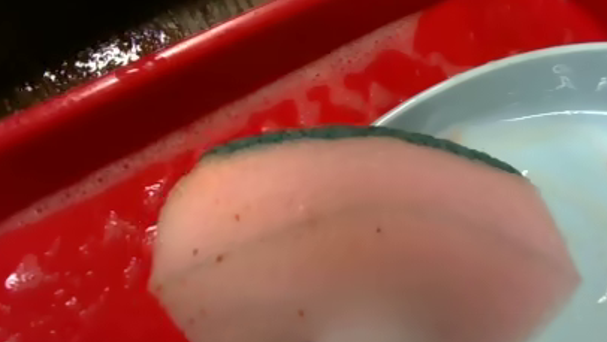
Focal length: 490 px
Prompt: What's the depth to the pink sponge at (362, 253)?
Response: 0.067 m

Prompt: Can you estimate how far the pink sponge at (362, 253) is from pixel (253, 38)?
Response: 0.056 m

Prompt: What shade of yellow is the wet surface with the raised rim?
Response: Red

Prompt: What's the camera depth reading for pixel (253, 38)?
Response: 0.103 m

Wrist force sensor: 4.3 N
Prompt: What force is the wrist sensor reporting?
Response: The wrist sensor is reporting a force of 4.3 N.

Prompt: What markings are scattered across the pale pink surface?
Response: Small dark brown specks

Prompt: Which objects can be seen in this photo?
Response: A sponge, a tray and a bowl

